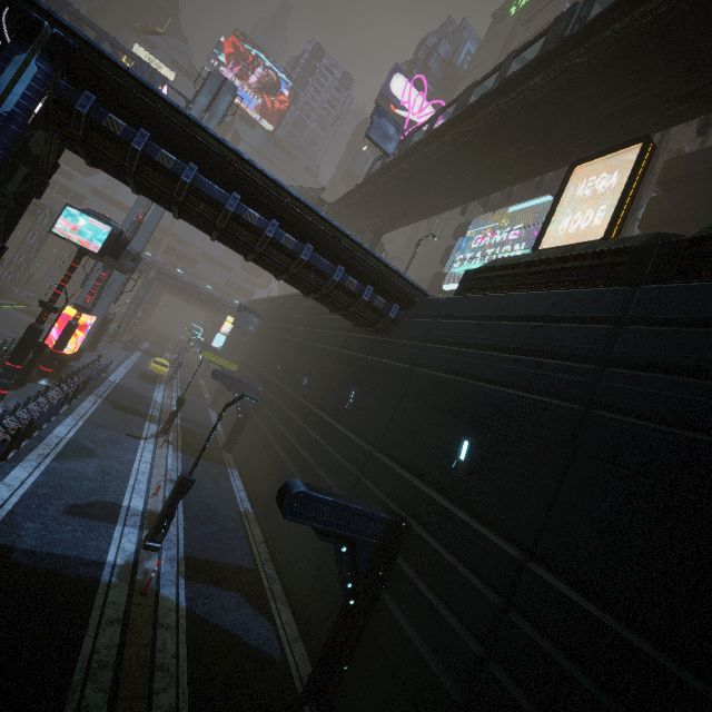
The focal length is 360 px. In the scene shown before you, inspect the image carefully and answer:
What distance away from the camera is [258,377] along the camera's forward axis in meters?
27.9

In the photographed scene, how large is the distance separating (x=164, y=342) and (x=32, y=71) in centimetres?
7607

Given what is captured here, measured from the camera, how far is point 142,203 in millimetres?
29312

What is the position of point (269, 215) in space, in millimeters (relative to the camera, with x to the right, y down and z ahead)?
(-2795, -4562, 11539)

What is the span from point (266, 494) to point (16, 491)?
30.9 ft

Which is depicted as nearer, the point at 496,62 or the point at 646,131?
the point at 646,131

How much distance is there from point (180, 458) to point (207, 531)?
697 centimetres

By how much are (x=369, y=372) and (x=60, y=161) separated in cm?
10067

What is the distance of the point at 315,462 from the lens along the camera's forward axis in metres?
15.3

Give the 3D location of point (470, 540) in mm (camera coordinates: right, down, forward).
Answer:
(2509, 4051, 7832)

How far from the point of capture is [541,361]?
8.42 metres

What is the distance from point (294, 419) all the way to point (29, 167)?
44.8 ft

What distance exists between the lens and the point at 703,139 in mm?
24172

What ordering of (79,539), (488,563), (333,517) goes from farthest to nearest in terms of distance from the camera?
(79,539) > (333,517) > (488,563)

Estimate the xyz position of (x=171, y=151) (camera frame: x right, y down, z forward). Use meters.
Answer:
(-5.33, -5.91, 10.30)

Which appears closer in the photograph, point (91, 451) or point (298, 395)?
point (91, 451)

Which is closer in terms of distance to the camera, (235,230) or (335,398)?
(235,230)

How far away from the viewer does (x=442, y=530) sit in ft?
27.9

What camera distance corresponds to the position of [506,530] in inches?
296

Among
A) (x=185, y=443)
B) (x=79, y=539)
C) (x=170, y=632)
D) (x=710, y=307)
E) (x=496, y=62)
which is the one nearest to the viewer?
(x=710, y=307)

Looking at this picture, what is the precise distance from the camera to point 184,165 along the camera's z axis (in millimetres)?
10234

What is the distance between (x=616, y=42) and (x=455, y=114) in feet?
31.1

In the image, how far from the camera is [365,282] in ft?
43.9
